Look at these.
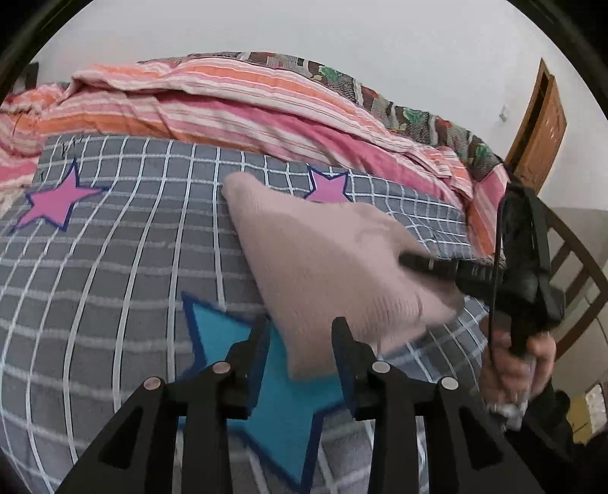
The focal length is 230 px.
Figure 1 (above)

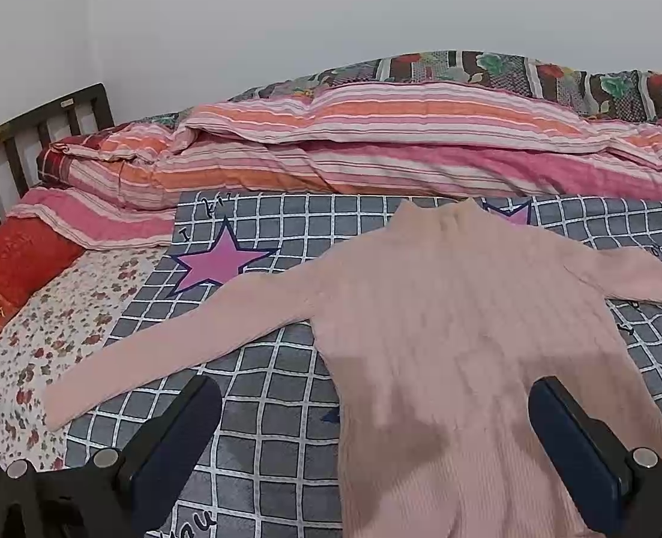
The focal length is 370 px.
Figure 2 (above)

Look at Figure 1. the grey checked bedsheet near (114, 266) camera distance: 17 cm
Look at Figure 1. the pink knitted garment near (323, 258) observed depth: 20 cm
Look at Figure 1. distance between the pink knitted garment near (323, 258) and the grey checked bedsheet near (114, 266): 19 cm
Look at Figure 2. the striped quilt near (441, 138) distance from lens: 55 cm
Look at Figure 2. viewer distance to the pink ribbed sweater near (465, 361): 34 cm
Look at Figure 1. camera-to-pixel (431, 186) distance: 50 cm
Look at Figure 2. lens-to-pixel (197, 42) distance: 84 cm
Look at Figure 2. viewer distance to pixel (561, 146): 51 cm
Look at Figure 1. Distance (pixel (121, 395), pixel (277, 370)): 11 cm
